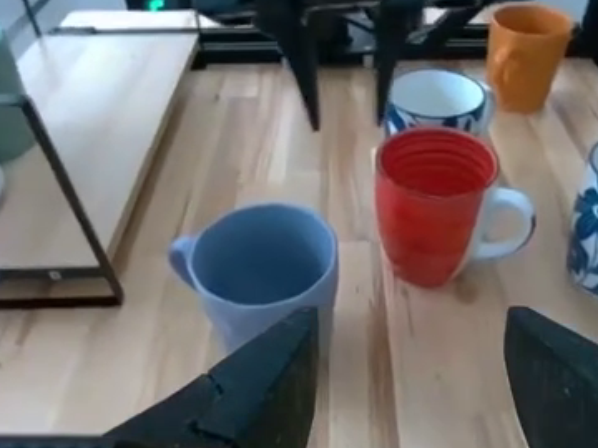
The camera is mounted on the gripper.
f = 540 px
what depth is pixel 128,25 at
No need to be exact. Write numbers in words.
Eighty-one centimetres
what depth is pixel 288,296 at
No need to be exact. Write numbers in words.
Forty centimetres
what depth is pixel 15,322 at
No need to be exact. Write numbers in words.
Forty-three centimetres
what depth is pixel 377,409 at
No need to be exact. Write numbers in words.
Thirty-five centimetres
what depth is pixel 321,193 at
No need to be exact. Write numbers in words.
Fifty-two centimetres
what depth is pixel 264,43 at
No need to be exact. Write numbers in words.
Seventy-four centimetres
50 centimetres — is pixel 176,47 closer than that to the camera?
Nope
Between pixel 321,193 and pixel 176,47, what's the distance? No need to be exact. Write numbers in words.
Thirty centimetres
